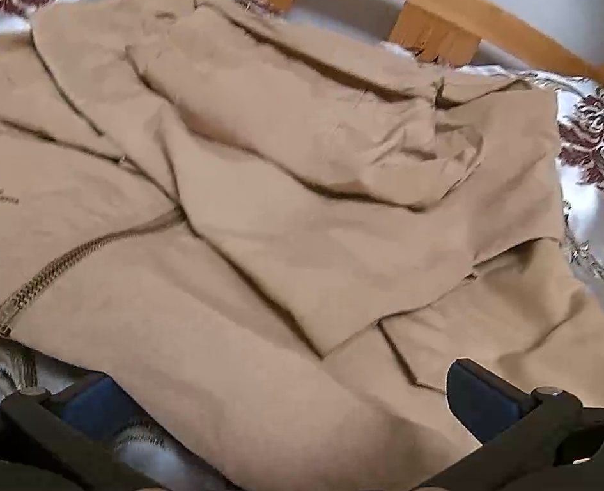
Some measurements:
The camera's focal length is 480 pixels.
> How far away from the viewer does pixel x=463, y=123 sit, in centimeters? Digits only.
43.7
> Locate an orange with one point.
Not visible
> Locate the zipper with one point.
x=77, y=255
